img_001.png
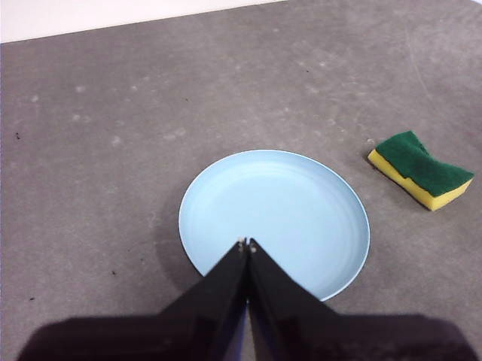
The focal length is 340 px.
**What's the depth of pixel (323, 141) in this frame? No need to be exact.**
About 492 mm

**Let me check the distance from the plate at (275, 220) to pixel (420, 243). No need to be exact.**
About 163 mm

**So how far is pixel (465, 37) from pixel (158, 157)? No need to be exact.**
About 730 mm

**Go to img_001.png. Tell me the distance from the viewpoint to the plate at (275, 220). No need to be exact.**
About 387 mm

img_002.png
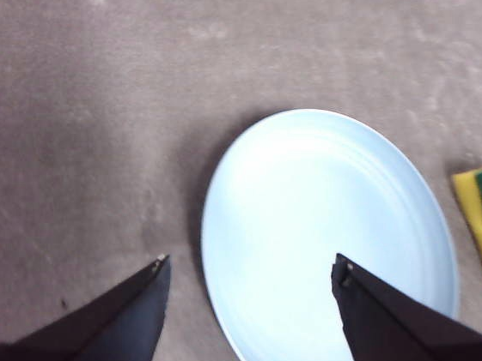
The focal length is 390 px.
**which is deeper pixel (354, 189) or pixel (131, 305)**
Pixel (354, 189)

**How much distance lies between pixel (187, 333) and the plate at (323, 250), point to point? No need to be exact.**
About 112 mm

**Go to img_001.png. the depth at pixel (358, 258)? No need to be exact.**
About 345 mm

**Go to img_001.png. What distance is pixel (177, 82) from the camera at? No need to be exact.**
About 567 mm

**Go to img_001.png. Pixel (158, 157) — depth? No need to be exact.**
About 448 mm

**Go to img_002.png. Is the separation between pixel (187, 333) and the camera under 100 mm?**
Nope

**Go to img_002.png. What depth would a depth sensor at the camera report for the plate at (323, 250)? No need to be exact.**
About 279 mm

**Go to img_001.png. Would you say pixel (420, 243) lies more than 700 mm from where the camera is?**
Nope

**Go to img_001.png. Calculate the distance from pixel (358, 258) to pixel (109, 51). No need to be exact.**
About 553 mm

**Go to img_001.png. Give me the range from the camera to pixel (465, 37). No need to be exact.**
About 756 mm

